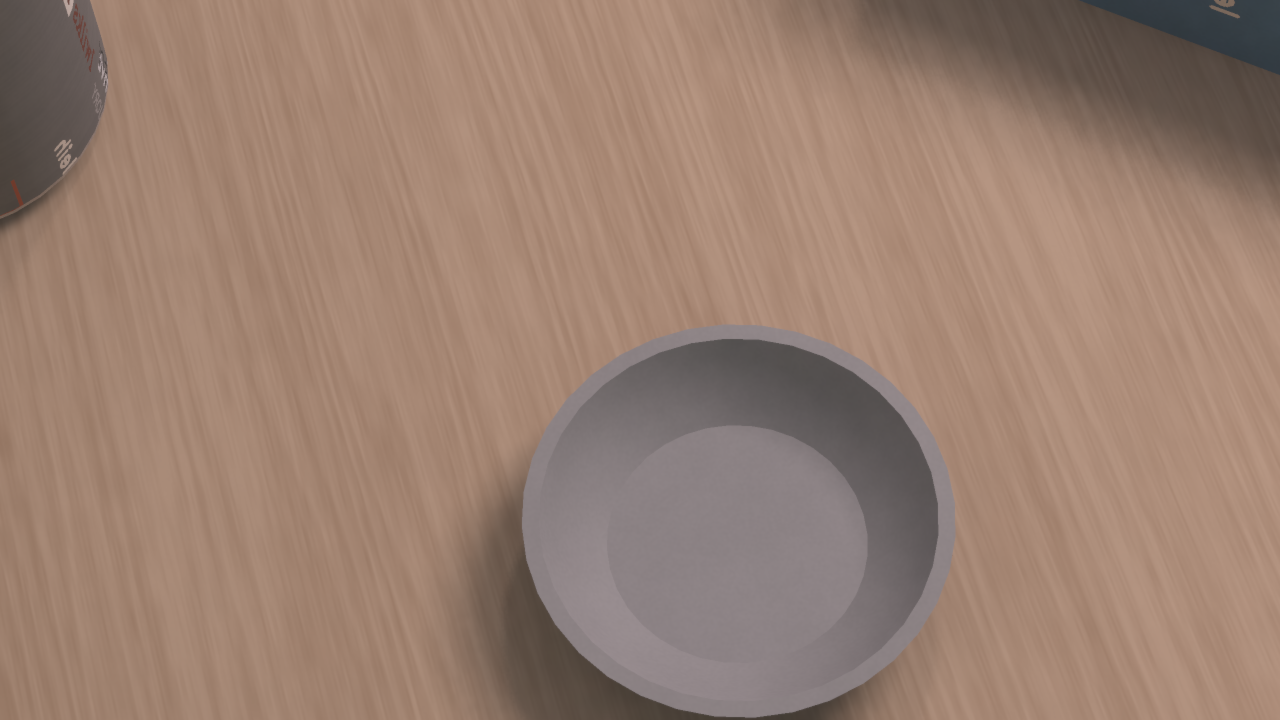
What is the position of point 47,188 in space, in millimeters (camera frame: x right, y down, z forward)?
(-114, -33, 553)

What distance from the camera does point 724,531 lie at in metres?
0.517

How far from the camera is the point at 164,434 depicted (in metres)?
0.533

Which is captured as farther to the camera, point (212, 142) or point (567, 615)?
point (212, 142)

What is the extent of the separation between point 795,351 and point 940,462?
0.112ft

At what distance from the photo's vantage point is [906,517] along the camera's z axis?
1.683 feet

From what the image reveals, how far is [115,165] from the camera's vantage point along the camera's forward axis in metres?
0.561

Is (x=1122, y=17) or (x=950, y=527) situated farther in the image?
(x=1122, y=17)

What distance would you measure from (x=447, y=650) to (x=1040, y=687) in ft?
0.346

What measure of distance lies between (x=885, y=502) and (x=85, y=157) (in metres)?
0.172

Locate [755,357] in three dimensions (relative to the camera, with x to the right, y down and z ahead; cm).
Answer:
(2.1, 0.0, 52.5)

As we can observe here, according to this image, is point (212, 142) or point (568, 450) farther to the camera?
point (212, 142)

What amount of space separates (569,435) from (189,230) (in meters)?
0.092

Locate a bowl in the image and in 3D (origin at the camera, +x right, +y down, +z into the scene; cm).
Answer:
(738, 520), at (1.8, 2.9, 51.8)

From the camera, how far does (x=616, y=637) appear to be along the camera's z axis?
19.80 inches

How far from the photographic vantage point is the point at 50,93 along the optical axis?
534 millimetres

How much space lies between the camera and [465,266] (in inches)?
21.61

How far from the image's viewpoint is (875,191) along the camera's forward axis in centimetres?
55.6
